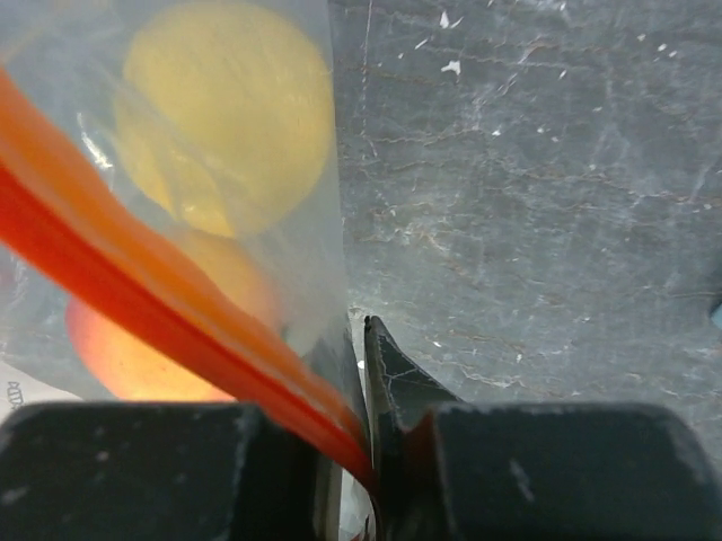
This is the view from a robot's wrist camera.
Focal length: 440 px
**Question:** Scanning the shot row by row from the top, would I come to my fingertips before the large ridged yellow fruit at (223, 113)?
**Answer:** No.

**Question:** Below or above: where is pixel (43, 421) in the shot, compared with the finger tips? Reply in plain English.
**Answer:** Pixel (43, 421) appears below the finger tips in the shot.

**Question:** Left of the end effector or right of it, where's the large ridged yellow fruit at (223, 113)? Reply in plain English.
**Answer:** Looks like left.

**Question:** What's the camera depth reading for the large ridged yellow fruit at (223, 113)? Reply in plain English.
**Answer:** The depth is 28.1 centimetres.

